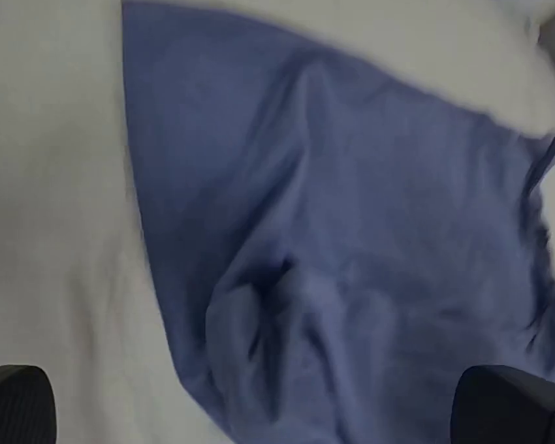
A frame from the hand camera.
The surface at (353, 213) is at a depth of 286 mm.
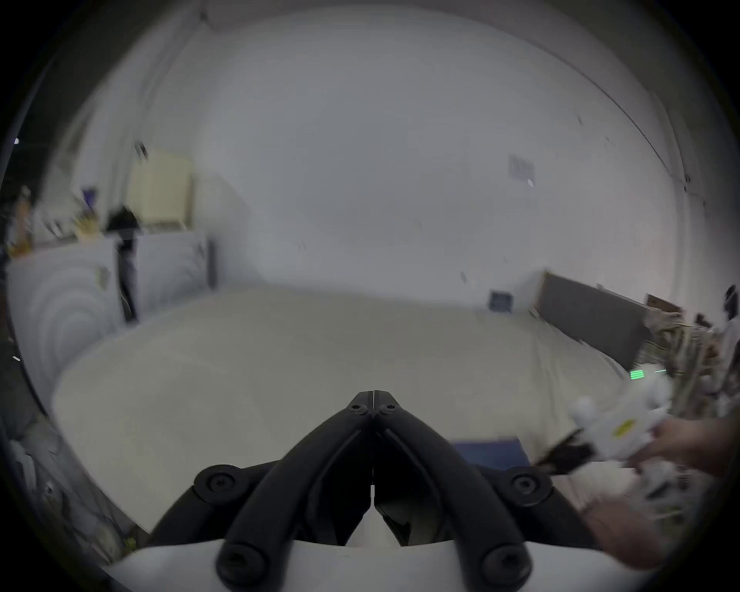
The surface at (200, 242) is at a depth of 1008 mm.
